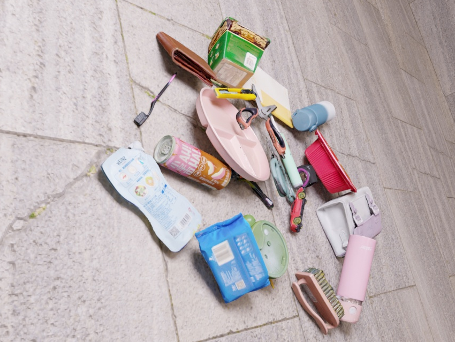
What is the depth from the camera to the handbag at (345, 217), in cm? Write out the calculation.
Edge pixels: (325, 234), (379, 209)
Real size across the view ~ 15.8 cm
Size in the image = sqrt((379 - 325)**2 + (234 - 209)**2) = 60 px
Focal length ~ 490 px
Depth = focal length * real size / size in the image = 490 * 15.8 / 60 = 129.0 cm
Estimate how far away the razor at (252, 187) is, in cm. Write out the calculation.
Edge pixels: (231, 170), (274, 205)
Real size across the view ~ 12.0 cm
Size in the image = sqrt((274 - 231)**2 + (205 - 170)**2) = 55 px
Depth = focal length * real size / size in the image = 490 * 12.0 / 55 = 106.9 cm
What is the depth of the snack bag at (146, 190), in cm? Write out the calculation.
Edge pixels: (114, 152), (189, 240)
Real size across the view ~ 19.5 cm
Size in the image = sqrt((189 - 114)**2 + (240 - 152)**2) = 116 px
Depth = focal length * real size / size in the image = 490 * 19.5 / 116 = 82.4 cm
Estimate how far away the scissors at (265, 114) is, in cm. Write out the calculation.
Edge pixels: (245, 89), (284, 157)
Real size across the view ~ 18.1 cm
Size in the image = sqrt((284 - 245)**2 + (157 - 89)**2) = 78 px
Depth = focal length * real size / size in the image = 490 * 18.1 / 78 = 113.7 cm
